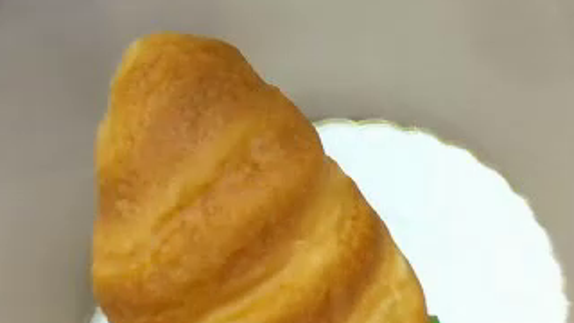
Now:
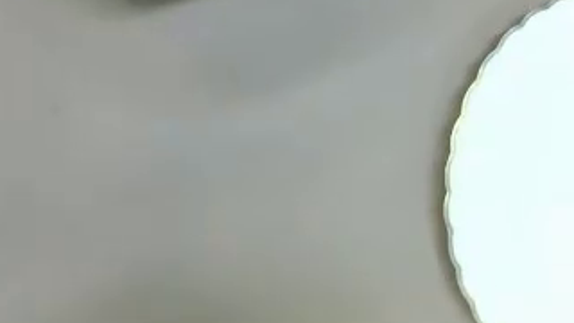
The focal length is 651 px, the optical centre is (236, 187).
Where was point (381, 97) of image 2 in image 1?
[19, 213]
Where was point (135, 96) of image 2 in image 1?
out of view
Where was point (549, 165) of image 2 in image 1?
out of view
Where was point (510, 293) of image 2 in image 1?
out of view
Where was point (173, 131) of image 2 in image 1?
out of view
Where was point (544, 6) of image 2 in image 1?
hidden
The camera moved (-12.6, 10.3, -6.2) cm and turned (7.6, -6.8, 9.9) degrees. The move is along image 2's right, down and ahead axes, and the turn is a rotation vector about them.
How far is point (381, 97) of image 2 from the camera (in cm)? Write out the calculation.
Same point in image 1: (19, 213)
Lens distortion: too large to triangulate
Depth by eye ≈ 32.5 cm
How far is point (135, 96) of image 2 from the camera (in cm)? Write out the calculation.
Same point in image 1: out of view, so can't triangulate
Depth by eye ≈ 32.2 cm
